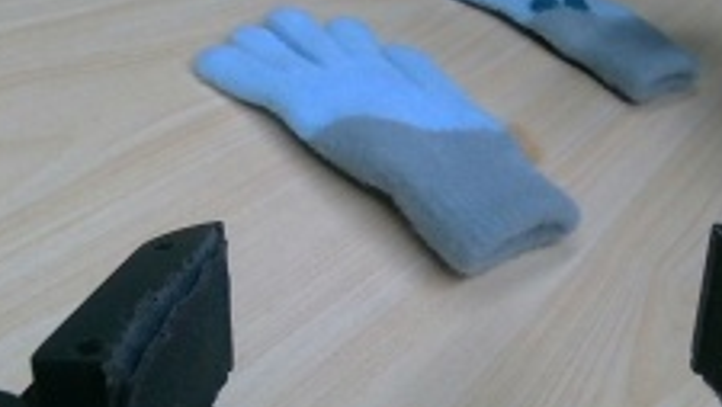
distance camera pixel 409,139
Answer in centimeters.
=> 21.6 centimeters or so.
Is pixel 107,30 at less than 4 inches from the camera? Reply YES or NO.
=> NO
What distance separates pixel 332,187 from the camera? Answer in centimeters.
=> The depth is 21.7 centimeters.
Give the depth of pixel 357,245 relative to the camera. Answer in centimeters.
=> Looks like 20.1 centimeters.
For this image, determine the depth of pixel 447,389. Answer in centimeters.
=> The camera is 17.3 centimeters from pixel 447,389.
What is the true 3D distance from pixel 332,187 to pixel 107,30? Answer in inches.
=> ~3.9 inches
